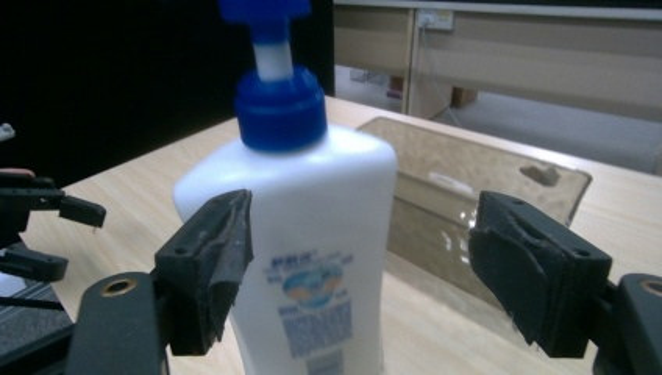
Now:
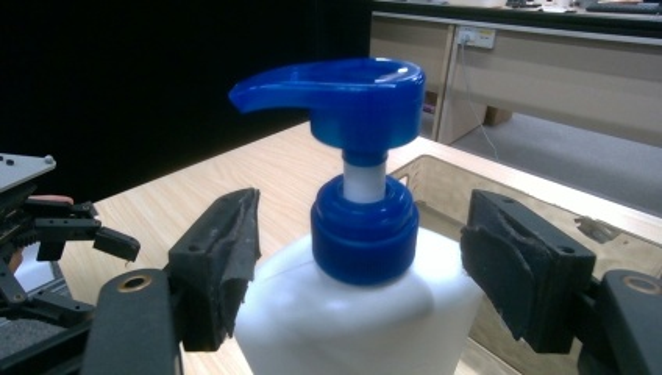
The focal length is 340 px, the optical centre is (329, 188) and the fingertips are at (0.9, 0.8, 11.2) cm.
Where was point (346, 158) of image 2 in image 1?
[254, 38]
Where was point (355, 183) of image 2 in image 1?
[265, 65]
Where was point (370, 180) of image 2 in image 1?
[278, 58]
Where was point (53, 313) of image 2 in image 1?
[27, 266]
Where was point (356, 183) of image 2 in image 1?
[267, 64]
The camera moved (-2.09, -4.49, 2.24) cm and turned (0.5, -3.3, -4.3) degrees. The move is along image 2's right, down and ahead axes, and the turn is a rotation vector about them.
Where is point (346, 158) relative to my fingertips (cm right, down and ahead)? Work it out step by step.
Match in image 1: (254, 38)
Lens distortion: small
With the camera's turn undone = (254, 38) rotated by (-0.5, 3.3, 4.3) degrees = (286, 39)
Parallax in y = 39 - 158 = -119 px
Pixels from centre = 39 - 188 = -149 px
Depth = (focal length * move down - pixels from centre * move ahead) / parallax = (340 * (-4.49) - (-149) * 2.24) / (-119) = (-1526.6 - (-333.76)) / (-119) = -1192.84 / (-119) = 10.0 cm
Right of the camera = (x - centre x) * depth / focal length = (346 - 329) * 10.0 / 340 = 0.5 cm
Down from the camera = (y - centre y) * depth / focal length = (158 - 188) * 10.0 / 340 = -0.9 cm
Offset = (right, down, depth) - fingertips = (0.5, -0.9, 10.0) - (0.9, 0.8, 11.2) = (-0.4, -1.7, -1.2) cm
Between the fingers? no
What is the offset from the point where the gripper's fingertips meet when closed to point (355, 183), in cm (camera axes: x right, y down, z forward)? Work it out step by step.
Match in image 1: (265, 65)
Lens distortion: small
With the camera's turn undone = (265, 65) rotated by (-0.5, 3.3, 4.3) degrees = (294, 66)
Parallax in y = 66 - 183 = -117 px
Pixels from centre = 66 - 188 = -122 px
Depth = (focal length * move down - pixels from centre * move ahead) / parallax = (340 * (-4.49) - (-122) * 2.24) / (-117) = (-1526.6 - (-273.28)) / (-117) = -1253.32 / (-117) = 10.7 cm
Right of the camera = (x - centre x) * depth / focal length = (355 - 329) * 10.7 / 340 = 0.8 cm
Down from the camera = (y - centre y) * depth / focal length = (183 - 188) * 10.7 / 340 = -0.2 cm
Offset = (right, down, depth) - fingertips = (0.8, -0.2, 10.7) - (0.9, 0.8, 11.2) = (-0.1, -1.0, -0.5) cm
Between the fingers? maybe
